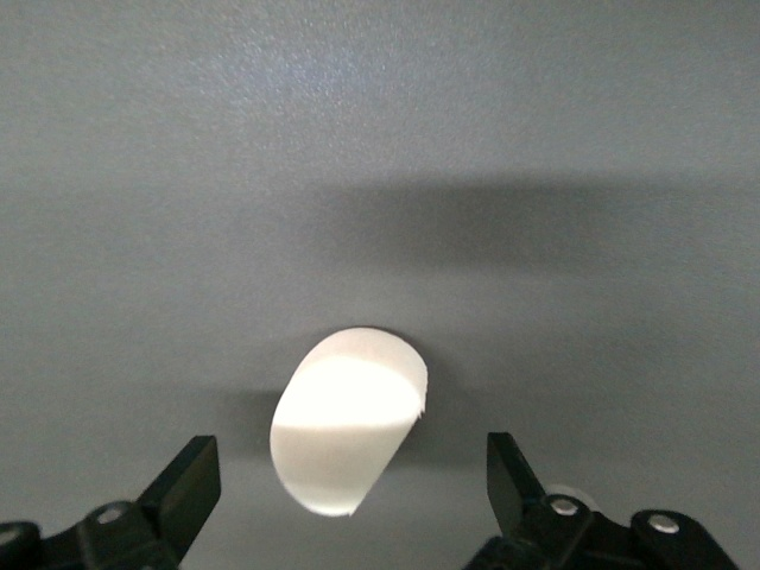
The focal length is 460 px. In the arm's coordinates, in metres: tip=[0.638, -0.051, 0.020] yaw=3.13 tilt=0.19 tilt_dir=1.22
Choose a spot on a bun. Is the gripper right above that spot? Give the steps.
Bun: at (347, 418)
Where the gripper would land: (354, 464)
Gap right in the image ~ 0.000 m
Gap up in the image ~ 0.024 m
Image right, in the arm's axes = (cos(yaw), sin(yaw)) = (cos(3.13), sin(3.13)) = (-1.000, 0.012)
Image up, in the arm's axes = (-sin(yaw), cos(yaw)) = (-0.012, -1.000)
Move = gap right * image right + gap up * image up = 0.000 * (-1.000, 0.012) + 0.024 * (-0.012, -1.000) = (0.000, -0.024) m
Goal = tip + move = (0.638, -0.051) + (0.000, -0.024) = (0.638, -0.075) m
Distance to move = sqrt(0.000**2 + (-0.024)**2) = 0.024 m
Lined up (within 0.02 m)? 0.024 >= 0.02, so no
